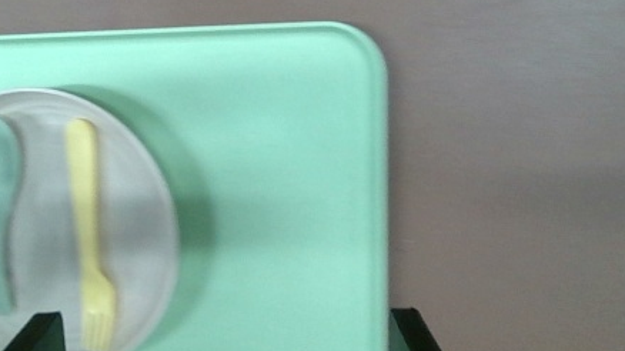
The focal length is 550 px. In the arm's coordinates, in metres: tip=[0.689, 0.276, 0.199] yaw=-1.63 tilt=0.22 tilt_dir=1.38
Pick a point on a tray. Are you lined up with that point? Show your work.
Tray: at (276, 203)
Going straight down, the gripper lands at: (312, 185)
Gap right in the image: about -0.023 m
Gap up in the image: about -0.012 m
Image right, in the arm's axes = (cos(yaw), sin(yaw)) = (cos(-1.63), sin(-1.63)) = (-0.059, -0.998)
Image up, in the arm's axes = (-sin(yaw), cos(yaw)) = (0.998, -0.059)
Move = gap right * image right + gap up * image up = -0.023 * (-0.059, -0.998) + (-0.012) * (0.998, -0.059) = (-0.011, 0.024) m
Goal = tip + move = (0.689, 0.276) + (-0.011, 0.024) = (0.678, 0.300) m
Length of the move = sqrt((-0.011)^2 + 0.024^2) = 0.026 m
Lined up (within 0.02 m)? 0.026 >= 0.02, so no
